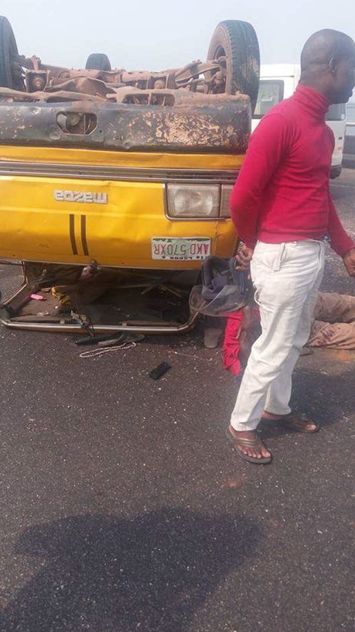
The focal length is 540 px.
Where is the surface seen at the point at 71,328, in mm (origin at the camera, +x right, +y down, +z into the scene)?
(-752, 91, 3797)

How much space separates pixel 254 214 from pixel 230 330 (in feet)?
4.21

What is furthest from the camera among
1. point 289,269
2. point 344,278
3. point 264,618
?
point 344,278

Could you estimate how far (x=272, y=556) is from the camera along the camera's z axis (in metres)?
2.09

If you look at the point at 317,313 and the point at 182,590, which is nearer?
the point at 182,590

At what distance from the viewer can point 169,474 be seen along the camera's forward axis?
99.2 inches

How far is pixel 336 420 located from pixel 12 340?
7.45ft

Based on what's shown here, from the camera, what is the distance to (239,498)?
2.38m

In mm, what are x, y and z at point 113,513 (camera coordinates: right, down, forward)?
(-274, 840, 2290)

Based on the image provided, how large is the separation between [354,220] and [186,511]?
669cm

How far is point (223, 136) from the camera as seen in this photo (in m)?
2.96

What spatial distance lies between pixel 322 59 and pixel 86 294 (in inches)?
106

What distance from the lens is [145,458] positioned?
2.63m

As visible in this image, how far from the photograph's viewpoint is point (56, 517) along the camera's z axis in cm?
226

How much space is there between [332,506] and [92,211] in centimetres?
199

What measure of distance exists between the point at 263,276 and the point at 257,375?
0.46 metres

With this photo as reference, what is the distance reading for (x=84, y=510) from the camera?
230cm

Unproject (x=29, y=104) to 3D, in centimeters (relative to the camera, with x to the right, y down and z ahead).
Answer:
(-84, -119, 301)

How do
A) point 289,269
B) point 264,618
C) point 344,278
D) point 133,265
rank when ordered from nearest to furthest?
1. point 264,618
2. point 289,269
3. point 133,265
4. point 344,278

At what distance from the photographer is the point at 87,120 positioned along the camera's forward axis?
9.90ft

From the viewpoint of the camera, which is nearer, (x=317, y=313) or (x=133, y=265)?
(x=133, y=265)

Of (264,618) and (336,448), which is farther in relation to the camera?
(336,448)

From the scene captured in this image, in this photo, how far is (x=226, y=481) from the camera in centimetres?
248
